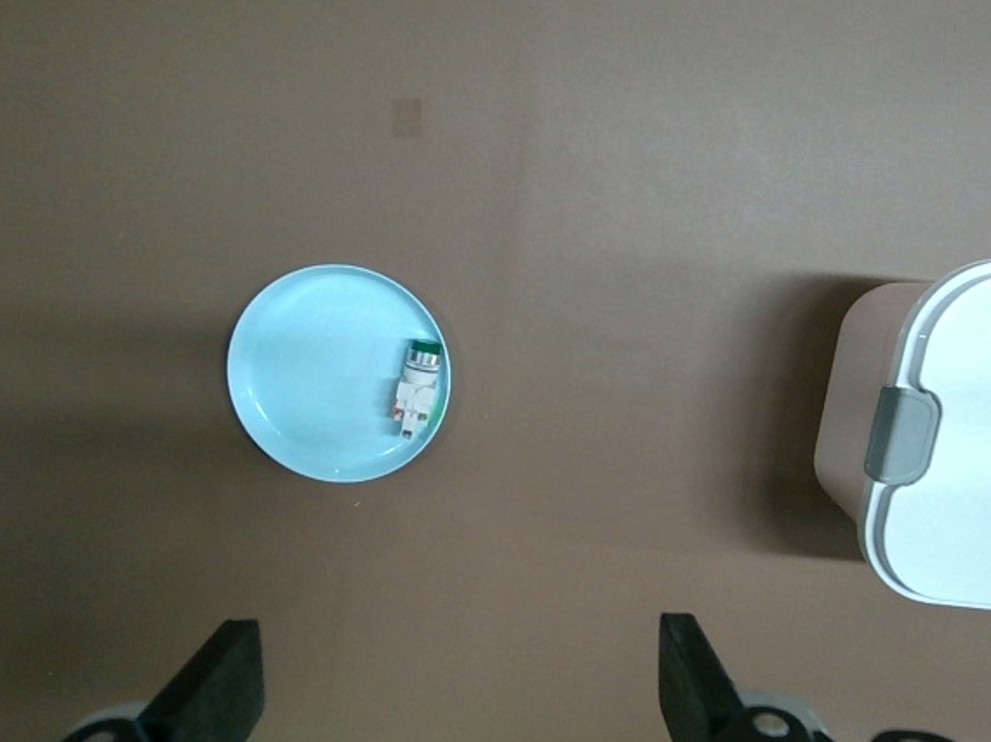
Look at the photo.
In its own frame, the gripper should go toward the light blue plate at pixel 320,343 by 14.7 centimeters left and 5.5 centimeters up.
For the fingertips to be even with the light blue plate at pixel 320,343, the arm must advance 40.9 centimeters.
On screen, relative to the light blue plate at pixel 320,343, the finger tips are lower.
